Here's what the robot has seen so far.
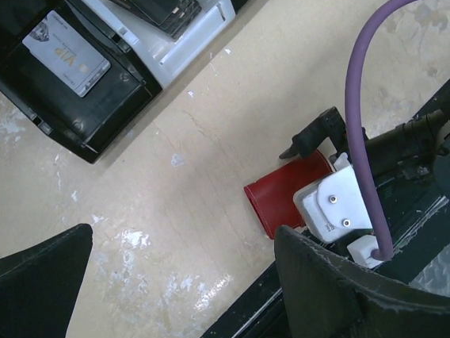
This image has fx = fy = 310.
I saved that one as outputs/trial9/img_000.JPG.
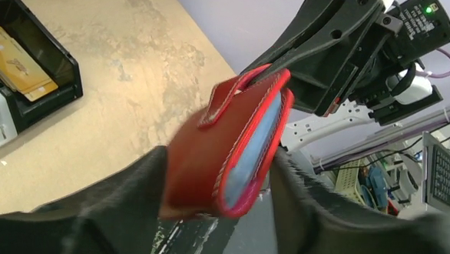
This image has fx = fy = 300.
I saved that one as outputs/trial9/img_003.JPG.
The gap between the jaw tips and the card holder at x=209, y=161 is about 0.02 m.
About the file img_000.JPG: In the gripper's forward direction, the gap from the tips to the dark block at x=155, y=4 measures 0.32 m.
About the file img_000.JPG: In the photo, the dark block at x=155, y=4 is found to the left of the gripper.
